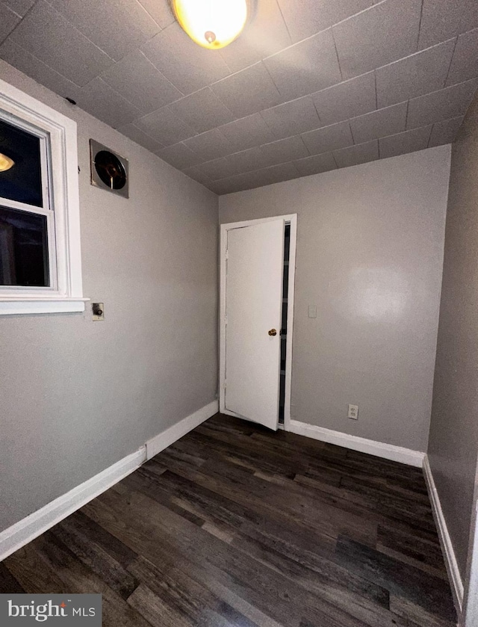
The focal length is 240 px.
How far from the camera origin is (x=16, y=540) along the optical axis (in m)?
1.24

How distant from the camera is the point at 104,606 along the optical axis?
1.01 m

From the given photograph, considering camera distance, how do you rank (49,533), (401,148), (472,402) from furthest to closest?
(401,148) > (49,533) > (472,402)

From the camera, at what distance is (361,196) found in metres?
2.00

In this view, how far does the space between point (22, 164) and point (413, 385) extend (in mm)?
2970

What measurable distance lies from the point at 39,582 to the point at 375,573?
157 centimetres

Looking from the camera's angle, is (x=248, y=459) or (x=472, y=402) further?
(x=248, y=459)

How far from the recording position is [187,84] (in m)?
1.26

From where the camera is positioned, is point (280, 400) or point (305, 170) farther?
point (280, 400)

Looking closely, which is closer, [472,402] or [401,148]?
[472,402]

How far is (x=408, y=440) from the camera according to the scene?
6.30ft

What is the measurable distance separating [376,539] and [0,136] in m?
2.93

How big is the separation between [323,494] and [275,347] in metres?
1.16

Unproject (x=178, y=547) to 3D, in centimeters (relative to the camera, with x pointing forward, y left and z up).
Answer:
(126, 32, -124)

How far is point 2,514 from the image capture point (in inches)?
47.6

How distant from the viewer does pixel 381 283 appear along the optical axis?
196 cm

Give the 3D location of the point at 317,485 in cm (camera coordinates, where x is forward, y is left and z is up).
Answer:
(171, -57, -123)

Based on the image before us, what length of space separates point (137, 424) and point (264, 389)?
3.93 feet

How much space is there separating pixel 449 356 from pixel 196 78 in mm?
2124

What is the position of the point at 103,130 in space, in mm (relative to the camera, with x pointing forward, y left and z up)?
(1559, 890, 1201)

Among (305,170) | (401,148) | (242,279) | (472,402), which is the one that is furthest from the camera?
(242,279)

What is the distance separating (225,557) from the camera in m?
1.21

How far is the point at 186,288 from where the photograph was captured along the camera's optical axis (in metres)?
2.29
